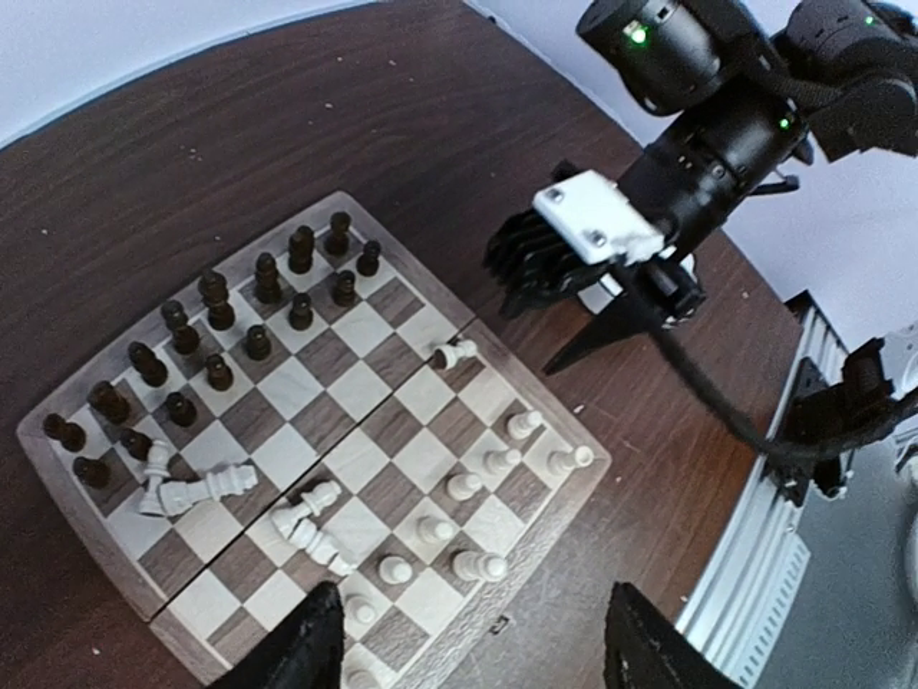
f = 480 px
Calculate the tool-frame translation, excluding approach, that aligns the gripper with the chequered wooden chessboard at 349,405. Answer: 7.7 centimeters left, then 5.6 centimeters down
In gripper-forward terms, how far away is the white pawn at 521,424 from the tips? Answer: 19.5 centimeters
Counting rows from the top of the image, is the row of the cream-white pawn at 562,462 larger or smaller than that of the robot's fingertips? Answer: smaller
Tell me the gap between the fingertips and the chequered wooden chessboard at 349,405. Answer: 20.6 centimeters
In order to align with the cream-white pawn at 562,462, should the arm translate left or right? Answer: right
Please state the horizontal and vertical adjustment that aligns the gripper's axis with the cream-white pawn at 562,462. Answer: 5.6 centimeters right, then 10.1 centimeters down
